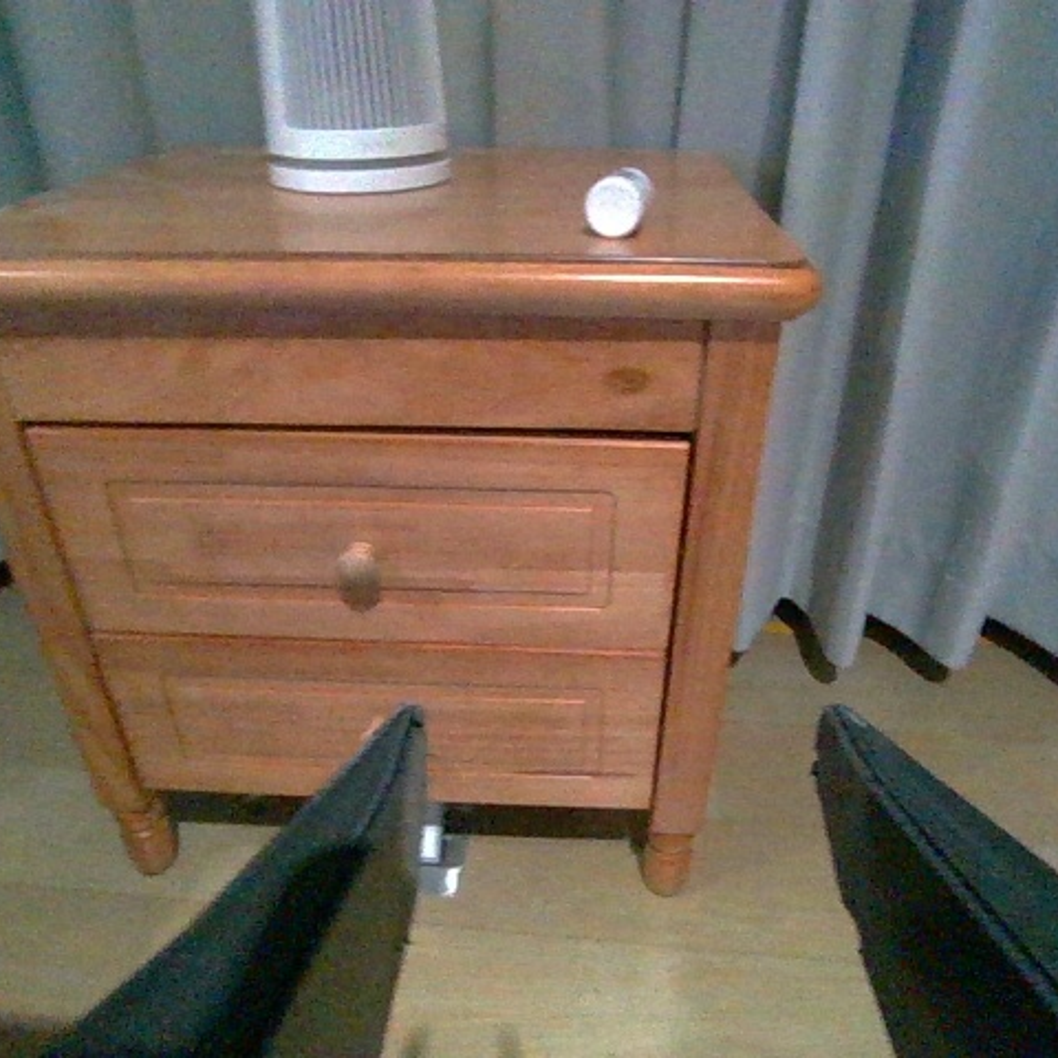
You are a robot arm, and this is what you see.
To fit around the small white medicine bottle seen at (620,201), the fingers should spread 3.2 cm.
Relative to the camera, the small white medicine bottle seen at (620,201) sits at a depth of 45.5 cm.
